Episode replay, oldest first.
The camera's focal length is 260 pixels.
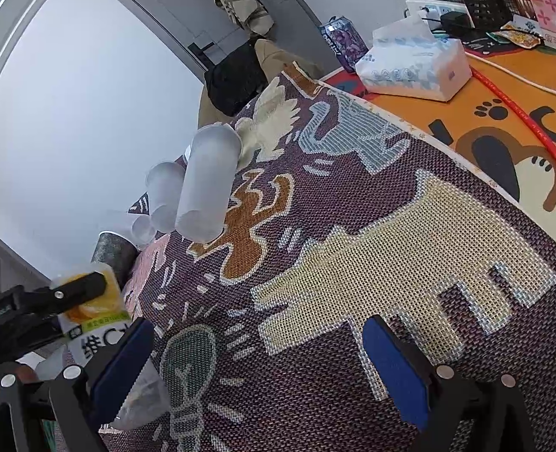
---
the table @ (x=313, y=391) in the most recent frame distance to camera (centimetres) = 13.3
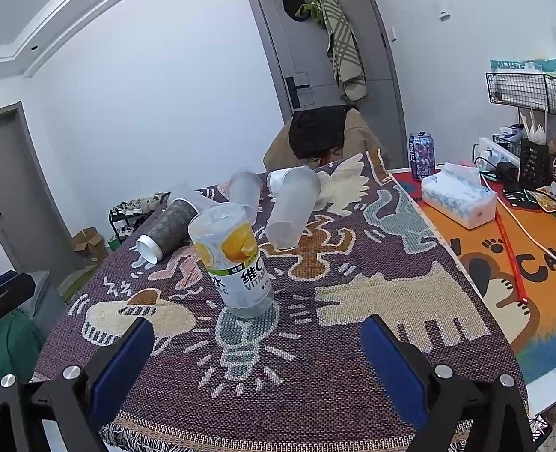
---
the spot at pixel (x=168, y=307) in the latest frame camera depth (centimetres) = 35.4
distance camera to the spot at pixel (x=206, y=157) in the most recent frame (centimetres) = 196.8
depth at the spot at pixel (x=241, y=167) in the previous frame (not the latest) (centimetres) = 41.3
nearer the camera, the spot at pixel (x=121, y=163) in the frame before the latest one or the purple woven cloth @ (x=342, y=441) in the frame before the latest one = purple woven cloth @ (x=342, y=441) in the frame before the latest one
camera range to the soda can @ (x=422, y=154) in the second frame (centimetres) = 54.4
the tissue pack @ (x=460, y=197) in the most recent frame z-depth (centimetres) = 36.9
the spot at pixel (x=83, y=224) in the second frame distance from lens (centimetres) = 228.6
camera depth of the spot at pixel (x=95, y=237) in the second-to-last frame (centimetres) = 196.5
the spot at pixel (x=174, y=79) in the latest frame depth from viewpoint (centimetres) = 167.1
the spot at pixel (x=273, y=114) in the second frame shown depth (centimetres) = 180.5
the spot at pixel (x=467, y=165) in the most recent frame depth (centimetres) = 60.5
